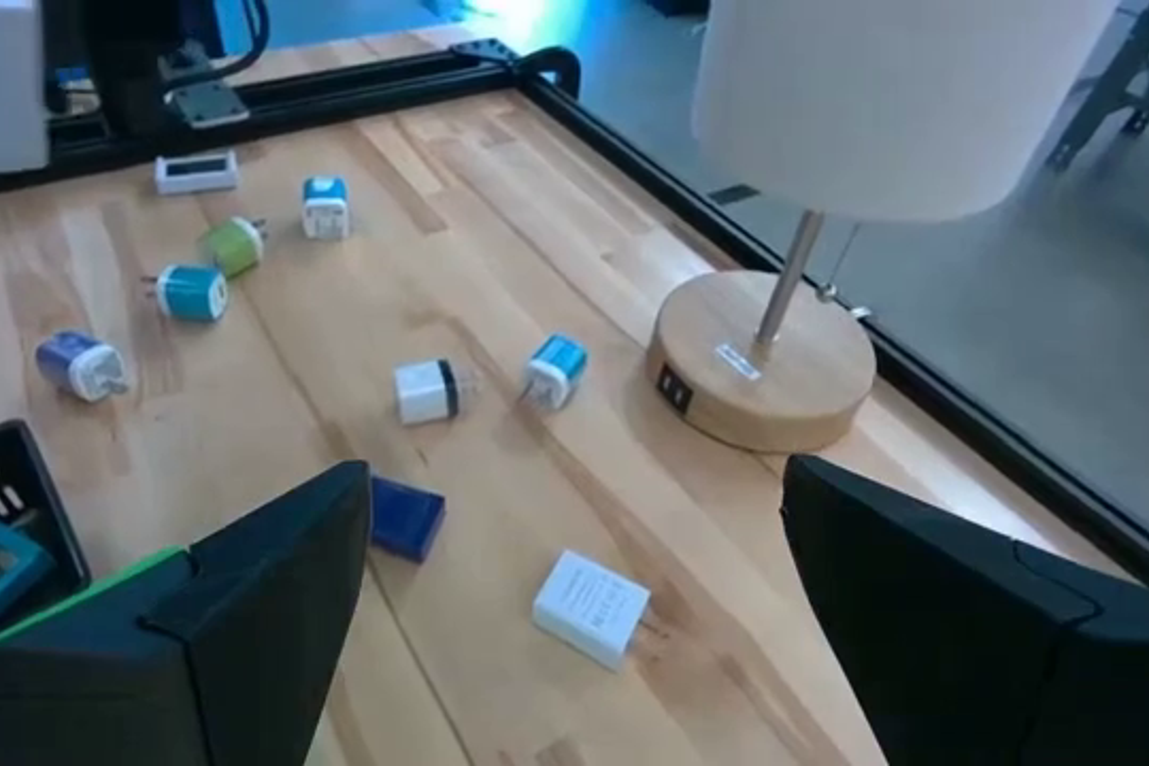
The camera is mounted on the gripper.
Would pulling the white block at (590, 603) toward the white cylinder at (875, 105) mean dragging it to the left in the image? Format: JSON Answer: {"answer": "no"}
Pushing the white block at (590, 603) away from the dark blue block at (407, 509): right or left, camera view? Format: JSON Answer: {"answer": "right"}
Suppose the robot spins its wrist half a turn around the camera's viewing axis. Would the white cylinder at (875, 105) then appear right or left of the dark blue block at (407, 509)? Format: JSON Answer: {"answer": "left"}
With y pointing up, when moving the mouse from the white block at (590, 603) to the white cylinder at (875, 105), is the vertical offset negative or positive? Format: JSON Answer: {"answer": "positive"}
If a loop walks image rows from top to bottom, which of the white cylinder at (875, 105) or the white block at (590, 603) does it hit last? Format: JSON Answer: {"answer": "the white block"}
